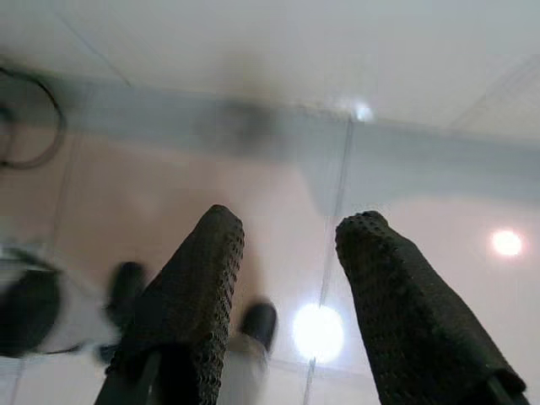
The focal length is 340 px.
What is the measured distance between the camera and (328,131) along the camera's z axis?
0.681 metres

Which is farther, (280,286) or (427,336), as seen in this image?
(280,286)

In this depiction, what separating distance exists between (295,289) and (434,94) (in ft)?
1.373

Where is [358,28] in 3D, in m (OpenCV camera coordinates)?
(0.106, -0.201, 0.394)

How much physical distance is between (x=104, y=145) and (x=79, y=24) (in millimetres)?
376

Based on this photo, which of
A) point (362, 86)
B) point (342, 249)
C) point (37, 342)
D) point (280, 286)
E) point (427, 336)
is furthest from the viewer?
point (280, 286)

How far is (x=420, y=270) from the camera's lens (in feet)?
0.226

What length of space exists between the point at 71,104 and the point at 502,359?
0.978 m

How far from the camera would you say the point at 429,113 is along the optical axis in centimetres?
60.2

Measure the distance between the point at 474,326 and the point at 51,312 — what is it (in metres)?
0.395

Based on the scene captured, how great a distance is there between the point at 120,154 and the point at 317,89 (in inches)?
19.88

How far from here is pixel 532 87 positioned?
1.527ft

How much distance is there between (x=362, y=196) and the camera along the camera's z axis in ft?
2.152

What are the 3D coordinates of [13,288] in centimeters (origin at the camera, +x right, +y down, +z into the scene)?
(-24.3, 8.5, 32.1)

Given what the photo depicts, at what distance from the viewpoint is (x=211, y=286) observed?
65 mm

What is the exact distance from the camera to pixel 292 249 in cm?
66.3

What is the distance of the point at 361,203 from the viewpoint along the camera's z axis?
25.73 inches

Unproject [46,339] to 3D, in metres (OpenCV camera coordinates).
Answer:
(-0.227, 0.145, 0.345)

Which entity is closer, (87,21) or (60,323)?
(60,323)

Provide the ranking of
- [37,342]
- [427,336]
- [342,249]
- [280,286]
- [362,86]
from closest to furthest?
[427,336]
[342,249]
[37,342]
[362,86]
[280,286]

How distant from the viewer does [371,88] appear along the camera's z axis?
0.548 m

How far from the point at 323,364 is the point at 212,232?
62.6 cm

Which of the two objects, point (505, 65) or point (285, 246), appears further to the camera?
point (285, 246)
